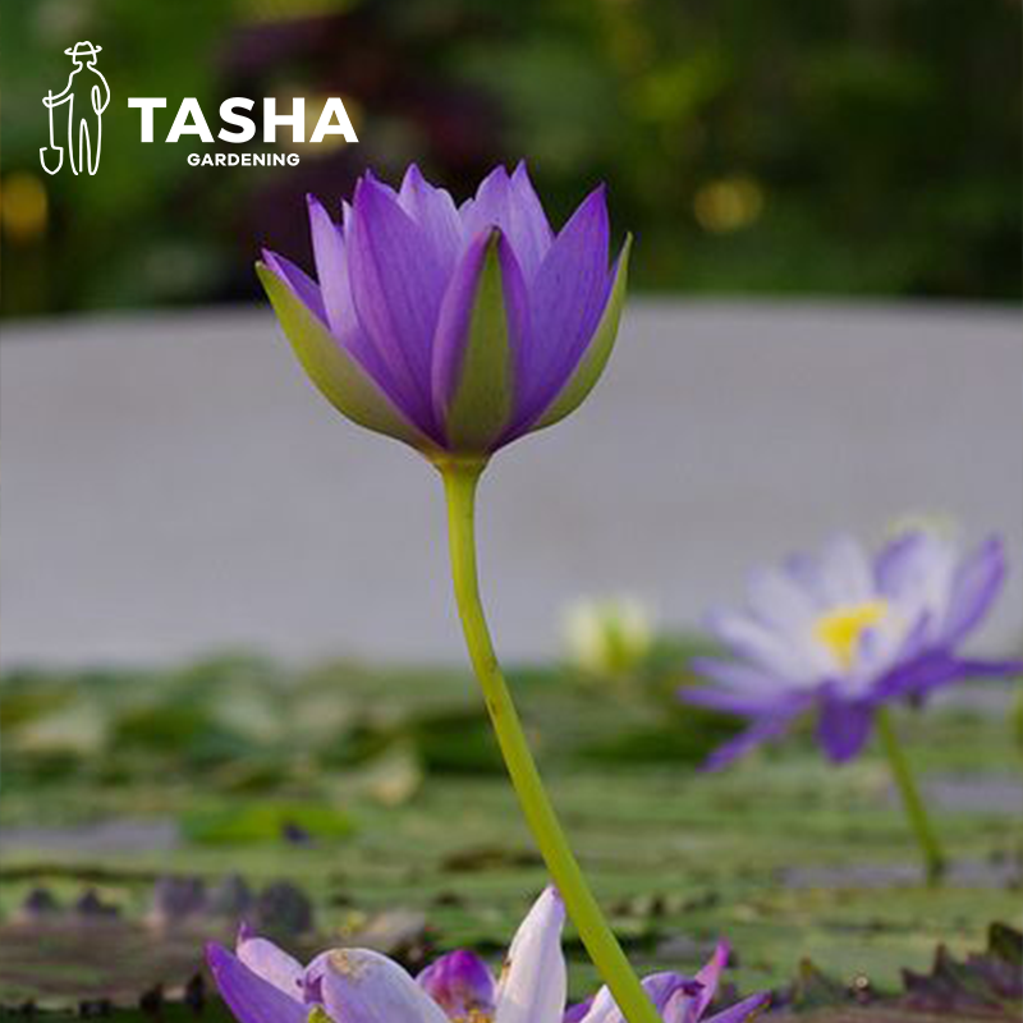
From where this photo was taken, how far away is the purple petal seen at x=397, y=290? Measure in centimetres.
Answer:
105.0
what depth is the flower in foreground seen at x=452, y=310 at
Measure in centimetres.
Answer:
104.1
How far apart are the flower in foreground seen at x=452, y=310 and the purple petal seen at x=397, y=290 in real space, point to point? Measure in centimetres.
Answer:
1.9
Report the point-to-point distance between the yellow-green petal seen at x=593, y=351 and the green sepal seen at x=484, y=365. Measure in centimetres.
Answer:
3.4
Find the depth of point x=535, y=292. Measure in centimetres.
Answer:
105.5
